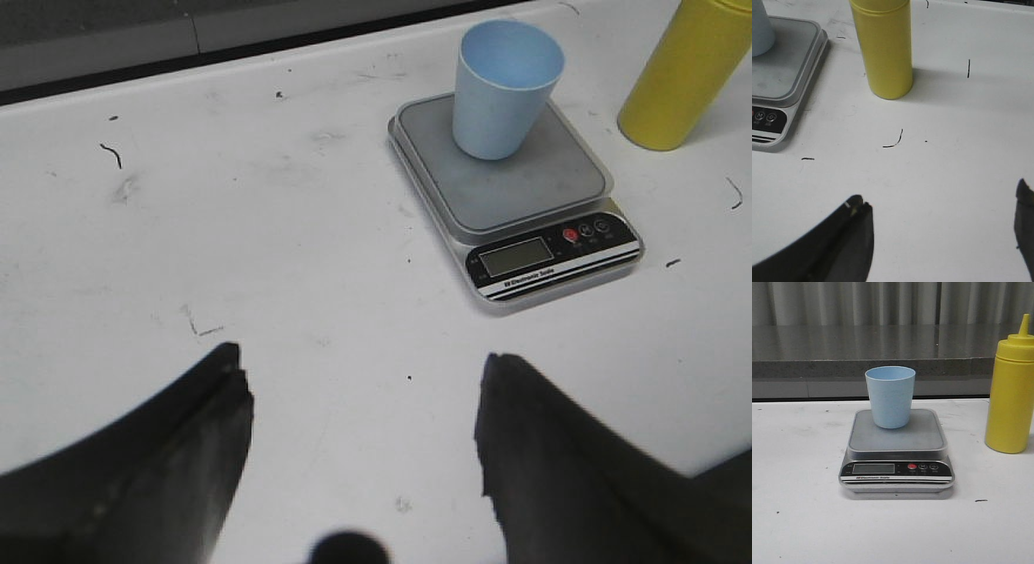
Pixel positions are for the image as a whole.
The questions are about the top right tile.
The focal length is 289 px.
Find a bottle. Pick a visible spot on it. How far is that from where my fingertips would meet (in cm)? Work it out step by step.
Where the fingertips would meet: pixel (944, 213), depth ~ 11.7 cm
Bottle: pixel (886, 49), depth ~ 33.2 cm
Ahead = object depth - fingertip depth = 33.2 - 11.7 = 21.5 cm
Right of the fingertips ~ -6.0 cm
Down from the fingertips ~ -12.9 cm
Distance = sqrt(ahead**2 + right**2 + down**2) = sqrt(21.5**2 + (-6.0)**2 + (-12.9)**2) = 25.8 cm
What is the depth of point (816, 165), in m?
0.359
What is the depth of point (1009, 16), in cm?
51.8
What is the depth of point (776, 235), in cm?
31.7
